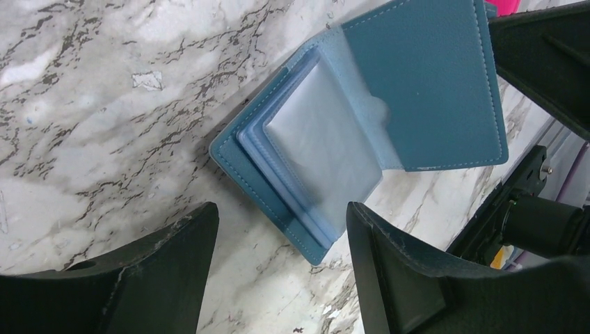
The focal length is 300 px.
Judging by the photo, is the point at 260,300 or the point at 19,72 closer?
the point at 19,72

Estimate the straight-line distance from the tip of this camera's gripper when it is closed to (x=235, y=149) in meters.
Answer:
0.038

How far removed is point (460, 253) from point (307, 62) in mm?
272

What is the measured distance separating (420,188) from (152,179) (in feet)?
0.677

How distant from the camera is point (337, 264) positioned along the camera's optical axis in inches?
8.53

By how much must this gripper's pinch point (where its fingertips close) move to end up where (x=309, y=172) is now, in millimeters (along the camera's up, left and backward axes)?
(18, -13, -5)

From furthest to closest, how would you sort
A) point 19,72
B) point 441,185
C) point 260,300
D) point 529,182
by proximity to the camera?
point 529,182
point 441,185
point 260,300
point 19,72

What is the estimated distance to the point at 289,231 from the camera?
0.522 feet

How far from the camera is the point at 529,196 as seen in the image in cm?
33.7

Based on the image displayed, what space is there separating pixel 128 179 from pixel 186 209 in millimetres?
30

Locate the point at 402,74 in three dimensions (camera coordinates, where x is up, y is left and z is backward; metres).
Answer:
(0.049, -0.053, -0.153)

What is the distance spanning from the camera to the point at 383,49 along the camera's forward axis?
14.9cm

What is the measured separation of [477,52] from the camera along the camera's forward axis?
131mm

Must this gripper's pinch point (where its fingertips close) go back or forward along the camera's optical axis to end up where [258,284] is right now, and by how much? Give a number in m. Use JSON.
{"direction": "forward", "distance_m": 0.031}

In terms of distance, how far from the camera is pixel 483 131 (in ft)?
0.501

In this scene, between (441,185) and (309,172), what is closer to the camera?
(309,172)

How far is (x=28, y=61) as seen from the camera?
4.01 inches

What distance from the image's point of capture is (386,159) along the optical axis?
19.0 centimetres

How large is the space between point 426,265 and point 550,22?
0.143 metres

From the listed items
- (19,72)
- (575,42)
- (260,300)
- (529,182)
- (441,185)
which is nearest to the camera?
(19,72)

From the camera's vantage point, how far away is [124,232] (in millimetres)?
132

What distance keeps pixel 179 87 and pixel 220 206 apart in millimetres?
61

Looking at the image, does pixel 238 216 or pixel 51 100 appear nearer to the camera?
pixel 51 100

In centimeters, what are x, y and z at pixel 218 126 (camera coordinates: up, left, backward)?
(2.1, 3.8, -14.4)

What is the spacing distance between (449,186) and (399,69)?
0.168 meters

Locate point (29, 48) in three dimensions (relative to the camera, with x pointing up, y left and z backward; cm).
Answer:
(4.1, 9.1, -10.1)

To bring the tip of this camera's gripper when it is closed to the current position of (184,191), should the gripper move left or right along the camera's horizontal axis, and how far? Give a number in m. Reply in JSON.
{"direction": "left", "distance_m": 0.047}
